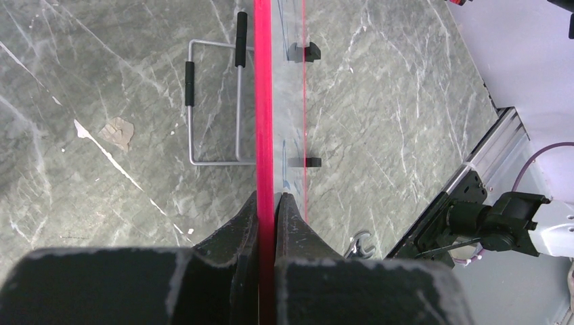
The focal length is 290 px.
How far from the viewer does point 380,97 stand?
1.564 feet

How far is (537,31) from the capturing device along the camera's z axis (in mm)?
506

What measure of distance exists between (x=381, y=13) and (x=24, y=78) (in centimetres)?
48.6

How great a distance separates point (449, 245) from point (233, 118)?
0.45 m

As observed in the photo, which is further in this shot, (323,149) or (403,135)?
(403,135)

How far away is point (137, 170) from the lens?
334 mm

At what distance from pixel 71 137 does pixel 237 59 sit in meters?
0.21

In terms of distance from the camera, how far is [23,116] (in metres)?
0.29

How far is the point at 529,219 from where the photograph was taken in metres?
0.41

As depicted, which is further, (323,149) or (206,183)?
(323,149)

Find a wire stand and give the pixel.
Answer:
(216, 101)

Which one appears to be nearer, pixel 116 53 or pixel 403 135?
pixel 116 53

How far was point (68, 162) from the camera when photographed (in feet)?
1.00

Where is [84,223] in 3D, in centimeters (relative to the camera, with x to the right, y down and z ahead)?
(-21.9, 6.4, 31.3)

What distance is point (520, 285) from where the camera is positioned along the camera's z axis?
0.65m

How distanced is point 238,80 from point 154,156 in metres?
0.14

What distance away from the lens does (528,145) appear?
2.133ft

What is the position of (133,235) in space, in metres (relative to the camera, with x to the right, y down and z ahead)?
(-0.175, 0.082, 0.334)
